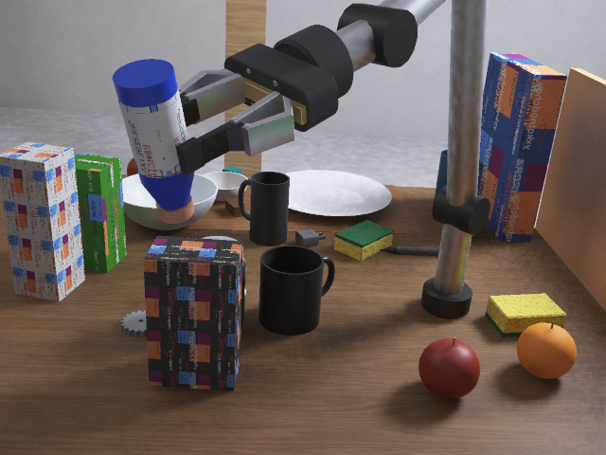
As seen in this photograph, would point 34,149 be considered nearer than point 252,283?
Yes

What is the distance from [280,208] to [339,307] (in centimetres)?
22.9

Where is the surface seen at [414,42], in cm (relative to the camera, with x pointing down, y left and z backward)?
(-18.2, -10.9, -64.8)

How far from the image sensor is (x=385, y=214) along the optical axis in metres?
1.290

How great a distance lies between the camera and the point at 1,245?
42.48 inches

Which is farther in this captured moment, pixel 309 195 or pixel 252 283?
pixel 309 195

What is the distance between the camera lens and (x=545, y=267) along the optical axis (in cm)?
111.9

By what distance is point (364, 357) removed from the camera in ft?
2.795

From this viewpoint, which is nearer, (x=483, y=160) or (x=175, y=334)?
(x=175, y=334)

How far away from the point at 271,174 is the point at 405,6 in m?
0.538

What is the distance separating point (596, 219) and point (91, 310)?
2.967 ft

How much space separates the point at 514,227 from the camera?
119.5 centimetres

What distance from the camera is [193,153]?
0.503 metres

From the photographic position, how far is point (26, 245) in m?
0.907

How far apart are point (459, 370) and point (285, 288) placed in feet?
0.798

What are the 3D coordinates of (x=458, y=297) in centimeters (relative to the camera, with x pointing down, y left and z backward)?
(9.9, -22.2, -93.9)

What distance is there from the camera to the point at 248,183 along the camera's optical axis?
3.749 feet
